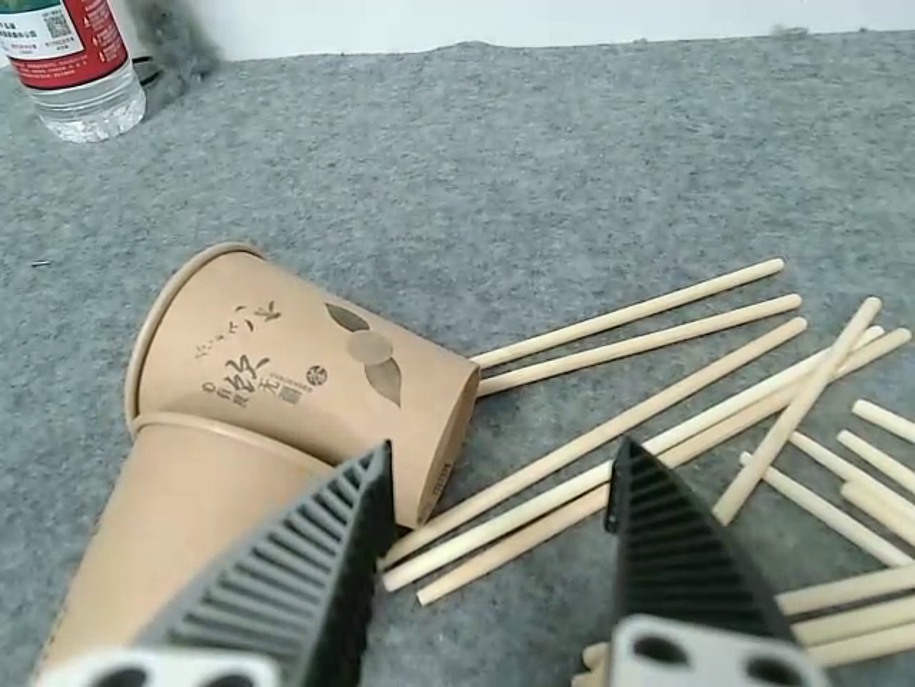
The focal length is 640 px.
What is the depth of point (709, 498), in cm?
19.9
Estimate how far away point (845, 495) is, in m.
0.191
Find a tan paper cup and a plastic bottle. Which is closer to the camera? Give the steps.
Tan paper cup: at (243, 344), depth ≈ 17.5 cm
Plastic bottle: at (65, 49), depth ≈ 34.1 cm
Depths: 17.5 < 34.1
Closer to the camera: tan paper cup
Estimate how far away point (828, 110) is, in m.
0.318
